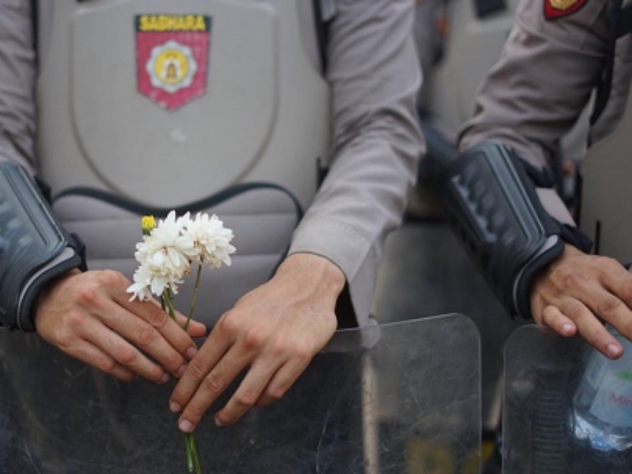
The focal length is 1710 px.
Q1. How far off is the white chrysanthemum flower @ [168, 247] from whoever took this picture (centimetres)?
A1. ~139 cm

Q2. Jaw opening for the white chrysanthemum flower @ [168, 247] (centimetres)?
A2. ~5 cm

Q3. Could you tell me whether the police emblem @ [172, 57] would fit into a gap 10 cm wide? Answer yes or no.
A3. Yes

Q4. What is the distance between the camera and the police emblem @ [172, 57] (centimetres)?
A4. ~183 cm

